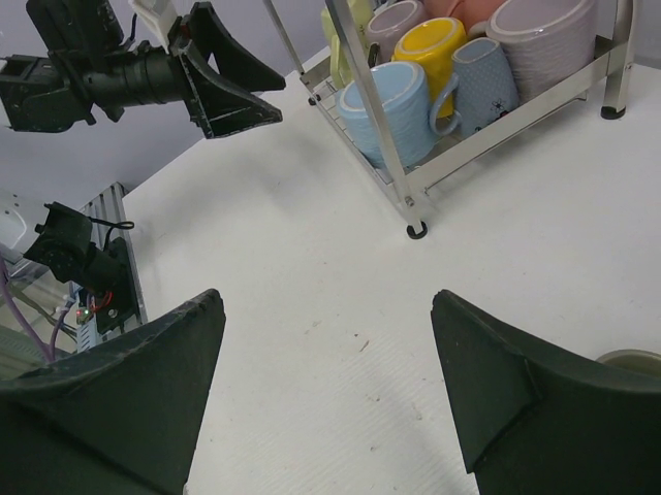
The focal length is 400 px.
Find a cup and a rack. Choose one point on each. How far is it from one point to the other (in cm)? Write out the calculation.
Cup: pixel (482, 85), depth ≈ 40.1 cm
Rack: pixel (452, 152), depth ≈ 42.2 cm
Gap across the image ≈ 6.7 cm
Depth gap = 42.2 - 40.1 = 2.1 cm
Distance = √(gap across the image² + depth gap²) = √(6.7² + 2.1²) = 7.0 cm
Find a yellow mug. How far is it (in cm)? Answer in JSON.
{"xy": [430, 43], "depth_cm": 45.1}
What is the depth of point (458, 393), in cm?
12.1
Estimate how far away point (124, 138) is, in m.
0.838
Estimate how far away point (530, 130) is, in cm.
49.3
